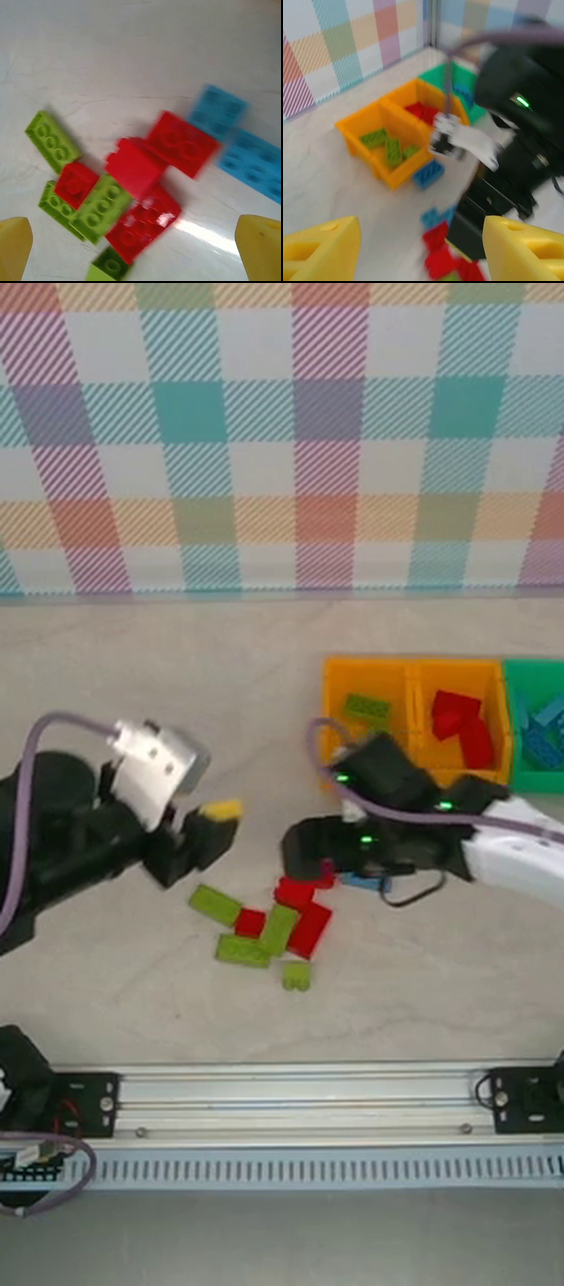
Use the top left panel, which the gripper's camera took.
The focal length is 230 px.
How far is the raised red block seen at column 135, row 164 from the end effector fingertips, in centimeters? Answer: 8.4
